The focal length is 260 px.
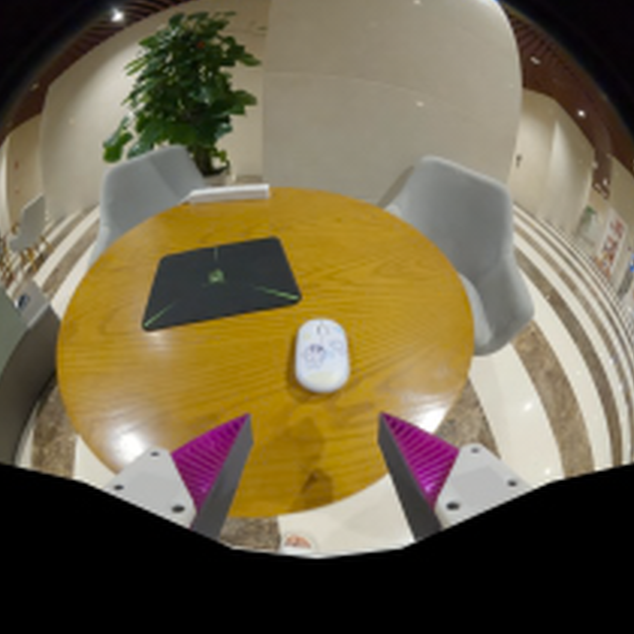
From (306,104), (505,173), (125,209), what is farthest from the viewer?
(505,173)

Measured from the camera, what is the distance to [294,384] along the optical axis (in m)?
0.291

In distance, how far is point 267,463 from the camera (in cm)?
22.5

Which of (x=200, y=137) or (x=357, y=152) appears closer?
(x=357, y=152)

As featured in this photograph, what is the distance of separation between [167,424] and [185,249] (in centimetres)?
36.9

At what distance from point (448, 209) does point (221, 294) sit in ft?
3.476

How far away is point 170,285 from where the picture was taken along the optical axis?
0.396m

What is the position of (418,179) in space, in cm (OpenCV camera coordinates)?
(45.2, -61.6, 100.6)

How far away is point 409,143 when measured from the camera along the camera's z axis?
1.006 metres

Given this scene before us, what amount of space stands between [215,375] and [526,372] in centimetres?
189.6

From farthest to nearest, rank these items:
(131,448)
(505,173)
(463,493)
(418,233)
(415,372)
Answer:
1. (505,173)
2. (418,233)
3. (415,372)
4. (131,448)
5. (463,493)

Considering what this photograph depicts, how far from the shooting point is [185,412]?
25.3cm

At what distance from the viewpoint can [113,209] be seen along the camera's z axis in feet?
2.853

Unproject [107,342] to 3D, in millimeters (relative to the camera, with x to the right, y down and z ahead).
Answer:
(-319, 38, 304)

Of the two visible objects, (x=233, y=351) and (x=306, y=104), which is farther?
(x=306, y=104)

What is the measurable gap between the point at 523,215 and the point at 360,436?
6.344m

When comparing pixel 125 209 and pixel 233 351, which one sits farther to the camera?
pixel 125 209

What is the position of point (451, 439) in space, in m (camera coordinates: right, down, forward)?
(0.645, 0.586, 1.050)

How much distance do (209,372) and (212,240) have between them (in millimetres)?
323

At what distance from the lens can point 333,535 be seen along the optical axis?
71.3 centimetres

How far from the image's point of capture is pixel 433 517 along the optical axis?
6.1 cm

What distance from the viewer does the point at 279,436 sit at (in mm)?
247

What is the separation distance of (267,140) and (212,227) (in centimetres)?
67.4
